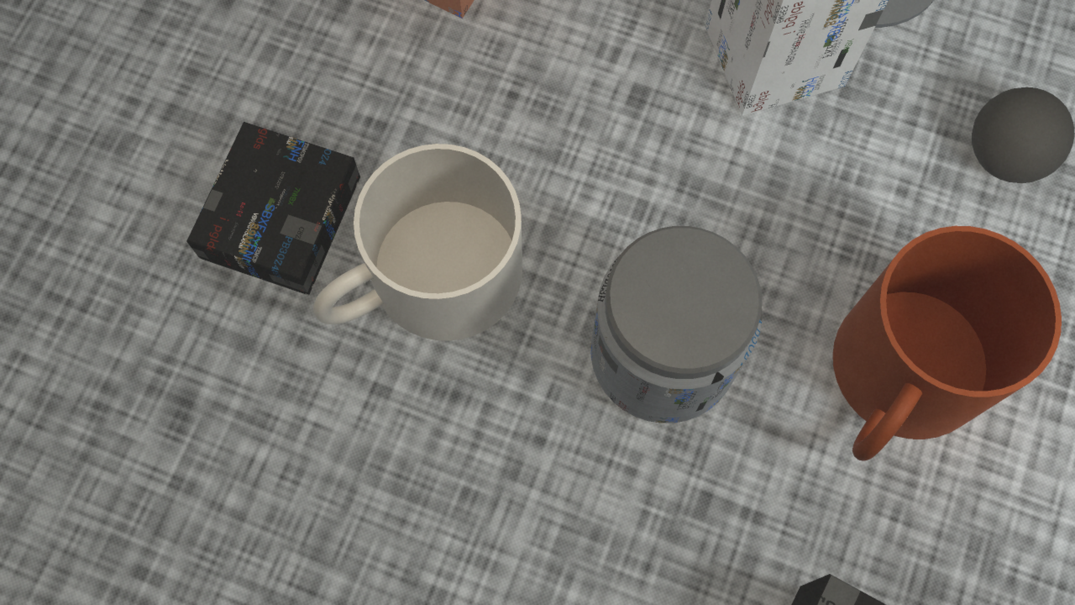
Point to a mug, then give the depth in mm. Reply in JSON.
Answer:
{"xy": [950, 330], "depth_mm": 690}

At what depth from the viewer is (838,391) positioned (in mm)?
682

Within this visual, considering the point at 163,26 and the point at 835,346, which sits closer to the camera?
the point at 835,346

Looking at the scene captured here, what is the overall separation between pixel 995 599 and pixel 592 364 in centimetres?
25.5

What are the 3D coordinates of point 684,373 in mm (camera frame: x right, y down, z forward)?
(72, 35, 580)

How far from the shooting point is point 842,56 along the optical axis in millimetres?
702

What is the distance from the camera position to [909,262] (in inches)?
25.26

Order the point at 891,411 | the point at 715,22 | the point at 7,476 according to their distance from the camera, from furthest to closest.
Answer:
the point at 715,22 → the point at 7,476 → the point at 891,411

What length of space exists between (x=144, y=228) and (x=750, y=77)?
376 millimetres

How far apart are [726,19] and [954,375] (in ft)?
0.82

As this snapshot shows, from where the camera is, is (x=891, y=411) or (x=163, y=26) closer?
(x=891, y=411)

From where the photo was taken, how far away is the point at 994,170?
69.9cm

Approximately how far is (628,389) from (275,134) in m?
0.26

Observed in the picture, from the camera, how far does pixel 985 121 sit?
0.69 metres

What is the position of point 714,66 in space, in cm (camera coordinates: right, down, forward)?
(11.2, -15.0, 75.0)

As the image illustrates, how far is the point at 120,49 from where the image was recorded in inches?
29.62

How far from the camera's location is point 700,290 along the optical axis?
59.2cm

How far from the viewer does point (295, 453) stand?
670mm
